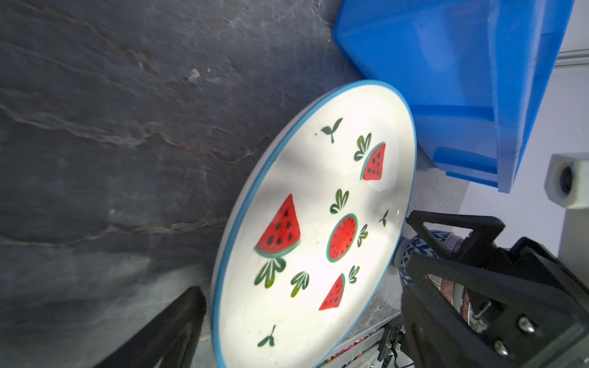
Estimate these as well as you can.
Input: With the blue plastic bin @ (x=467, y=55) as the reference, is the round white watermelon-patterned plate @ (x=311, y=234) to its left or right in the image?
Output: Left.
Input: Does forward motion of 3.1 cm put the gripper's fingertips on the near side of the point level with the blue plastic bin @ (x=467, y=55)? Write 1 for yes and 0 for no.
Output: 1
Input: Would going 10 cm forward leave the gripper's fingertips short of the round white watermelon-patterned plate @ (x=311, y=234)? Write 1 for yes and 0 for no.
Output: 0
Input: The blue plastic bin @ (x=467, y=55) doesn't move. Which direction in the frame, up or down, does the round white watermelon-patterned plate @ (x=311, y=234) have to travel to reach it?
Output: Up.
